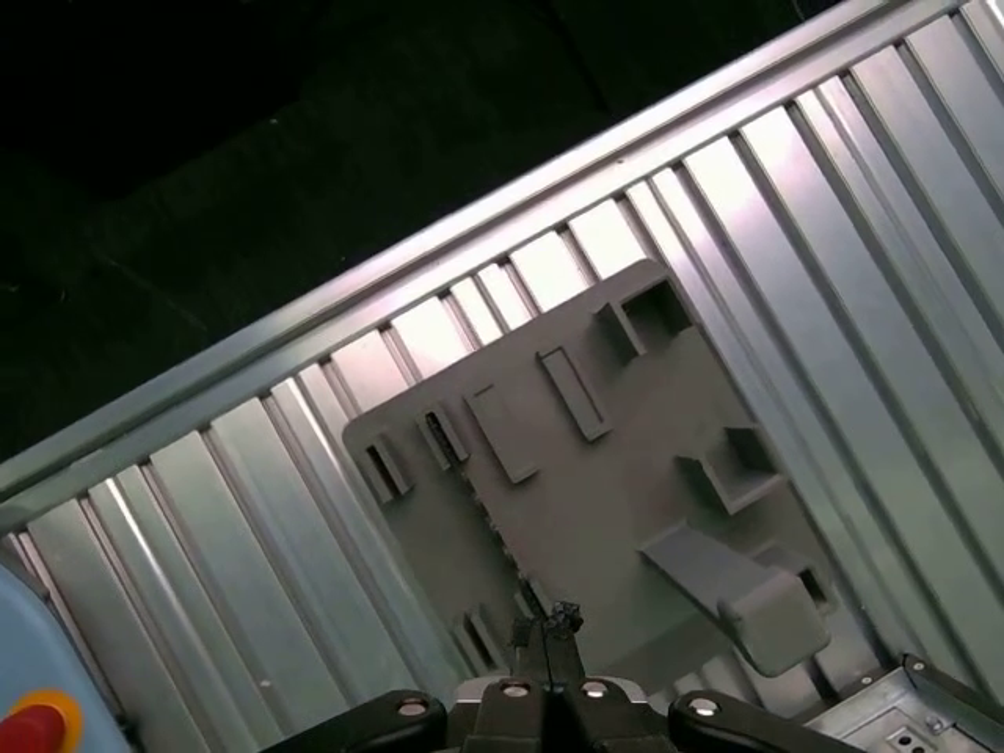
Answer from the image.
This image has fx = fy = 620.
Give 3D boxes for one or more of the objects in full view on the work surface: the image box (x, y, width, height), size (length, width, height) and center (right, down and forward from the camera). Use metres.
- gray plastic tray: [344, 262, 489, 425]; [0.209, 0.205, 0.145]; [0.052, 0.067, 0.286] m

